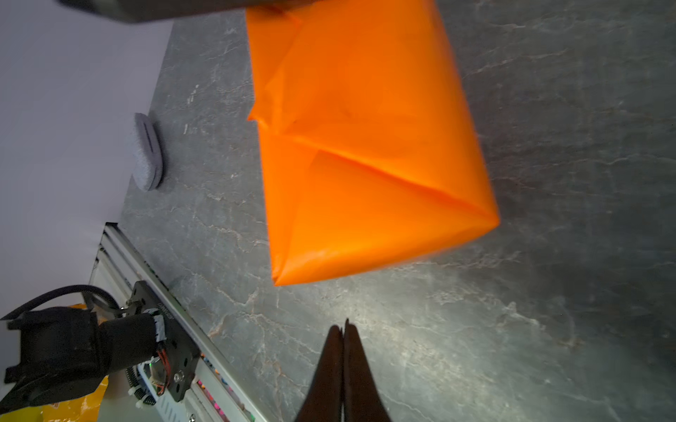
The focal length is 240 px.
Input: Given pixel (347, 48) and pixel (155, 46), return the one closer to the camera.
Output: pixel (347, 48)
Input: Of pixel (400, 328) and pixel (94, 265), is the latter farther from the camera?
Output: Yes.
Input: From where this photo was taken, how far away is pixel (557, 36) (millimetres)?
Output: 162
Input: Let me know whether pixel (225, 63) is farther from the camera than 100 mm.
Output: Yes.
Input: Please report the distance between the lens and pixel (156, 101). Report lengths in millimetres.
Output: 468
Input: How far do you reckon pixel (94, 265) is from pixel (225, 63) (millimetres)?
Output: 523
